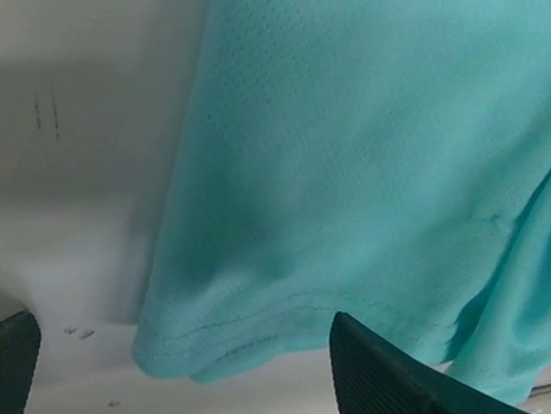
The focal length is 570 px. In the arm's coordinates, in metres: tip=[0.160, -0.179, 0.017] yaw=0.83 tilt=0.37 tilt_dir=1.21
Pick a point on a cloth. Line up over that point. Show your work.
Cloth: at (423, 138)
Going straight down, the gripper lands at: (178, 317)
Error right in the picture ≈ 0.070 m
Error up in the picture ≈ 0.036 m
Picture right, in the arm's axes = (cos(yaw), sin(yaw)) = (cos(0.83), sin(0.83)) = (0.675, 0.738)
Picture up, in the arm's axes = (-sin(yaw), cos(yaw)) = (-0.738, 0.675)
Move = error right × picture right + error up × picture up = 0.070 × (0.675, 0.738) + 0.036 × (-0.738, 0.675) = (0.021, 0.076) m
Target = tip + move = (0.160, -0.179) + (0.021, 0.076) = (0.181, -0.103) m
Length of the move = √(0.021² + 0.076²) = 0.079 m
Already lined up (within 0.02 m)? 0.079 ≥ 0.02, so no
